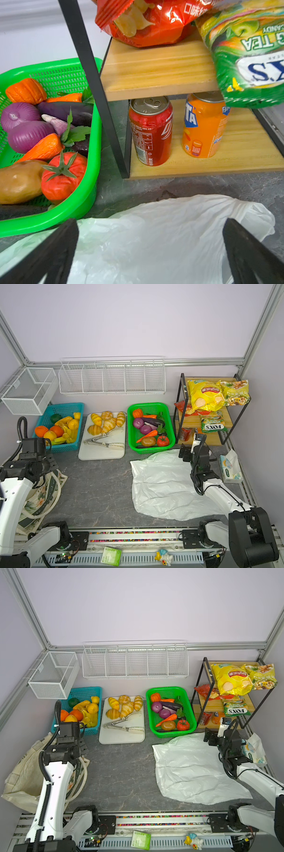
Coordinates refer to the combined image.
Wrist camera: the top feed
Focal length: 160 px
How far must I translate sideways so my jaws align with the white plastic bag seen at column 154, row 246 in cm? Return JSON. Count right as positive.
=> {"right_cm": 0.6}
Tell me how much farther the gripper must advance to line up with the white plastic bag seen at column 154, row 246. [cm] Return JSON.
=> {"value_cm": 3.6}
